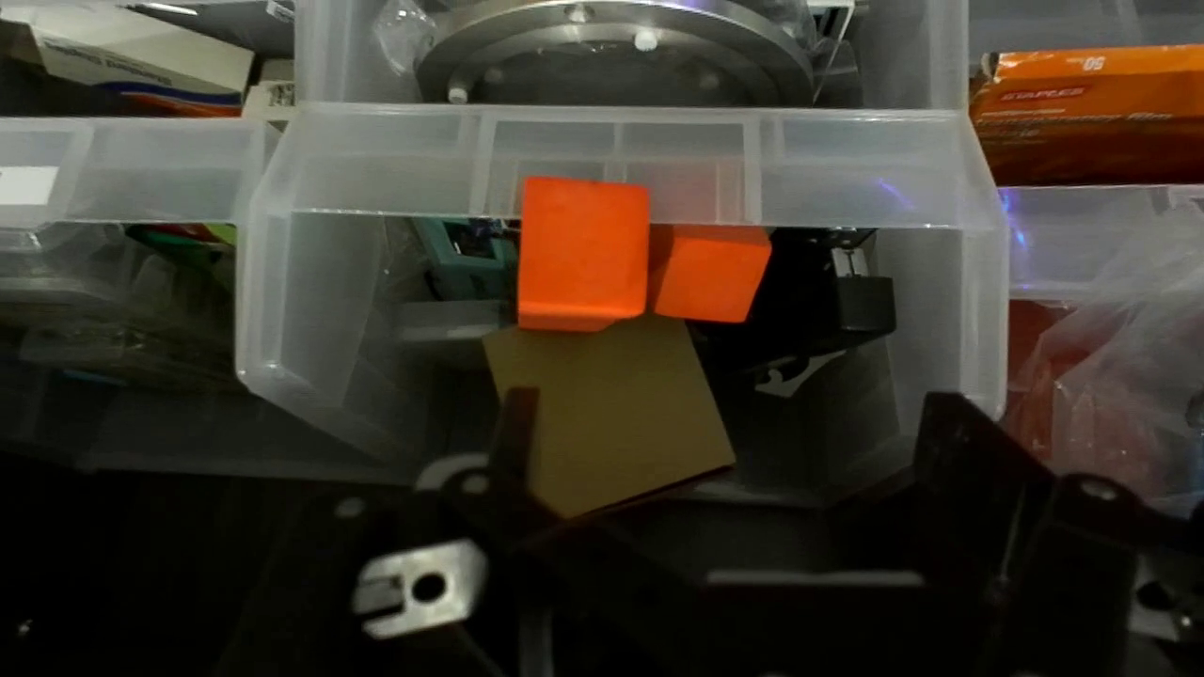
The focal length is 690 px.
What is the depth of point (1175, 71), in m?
0.303
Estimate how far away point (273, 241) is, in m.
0.267
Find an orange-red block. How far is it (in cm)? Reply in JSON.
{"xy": [583, 252], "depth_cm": 19.2}
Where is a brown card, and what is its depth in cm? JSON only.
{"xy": [628, 426], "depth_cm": 32.6}
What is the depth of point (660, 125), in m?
0.263
